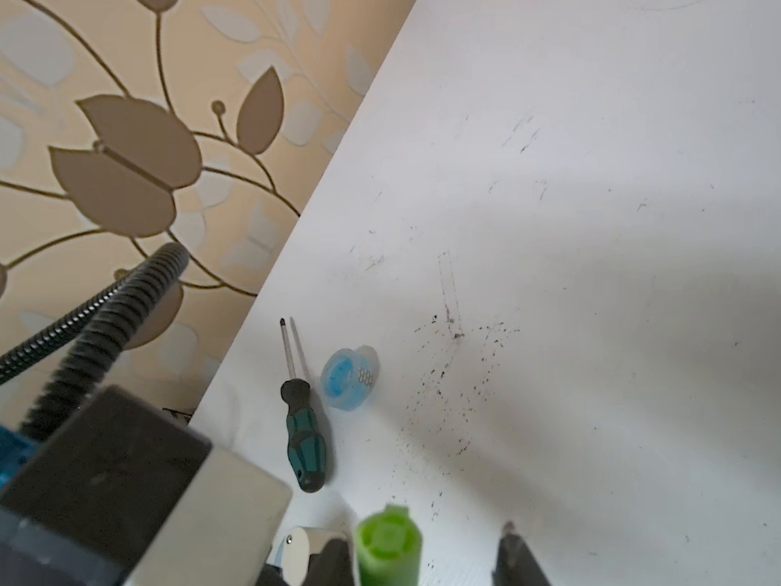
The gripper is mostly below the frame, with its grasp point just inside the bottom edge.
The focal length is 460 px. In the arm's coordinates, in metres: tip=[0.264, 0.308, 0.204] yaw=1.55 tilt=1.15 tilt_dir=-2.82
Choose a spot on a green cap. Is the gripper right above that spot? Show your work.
Green cap: at (386, 532)
Spot straight below the gripper: (418, 562)
Gap right in the image ≈ 0.007 m (measured in the arm's xy plane; from this camera angle, the point appears left of the landing spot)
Gap up in the image ≈ 0.003 m
Image right, in the arm's axes = (cos(yaw), sin(yaw)) = (cos(1.55), sin(1.55)) = (0.021, 1.000)
Image up, in the arm's axes = (-sin(yaw), cos(yaw)) = (-1.000, 0.021)
Move = gap right × image right + gap up × image up = 0.007 × (0.021, 1.000) + 0.003 × (-1.000, 0.021) = (-0.003, 0.007) m
New position = tip + move = (0.264, 0.308) + (-0.003, 0.007) = (0.261, 0.315) m
Length of the move = √((-0.003)² + 0.007²) = 0.008 m
Lined up (within 0.02 m)? 0.008 < 0.02, so yes
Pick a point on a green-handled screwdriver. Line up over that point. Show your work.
Green-handled screwdriver: at (295, 391)
Spot straight below the gripper: (418, 562)
Gap right in the image ≈ -0.278 m
Gap up in the image ≈ 0.160 m
Image right, in the arm's axes = (cos(yaw), sin(yaw)) = (cos(1.55), sin(1.55)) = (0.021, 1.000)
Image up, in the arm's axes = (-sin(yaw), cos(yaw)) = (-1.000, 0.021)
Move = gap right × image right + gap up × image up = -0.278 × (0.021, 1.000) + 0.160 × (-1.000, 0.021) = (-0.166, -0.275) m
New position = tip + move = (0.264, 0.308) + (-0.166, -0.275) = (0.098, 0.033) m
Length of the move = √((-0.166)² + (-0.275)²) = 0.321 m
Lined up before moving (within 0.02 m)? 0.321 ≥ 0.02, so no
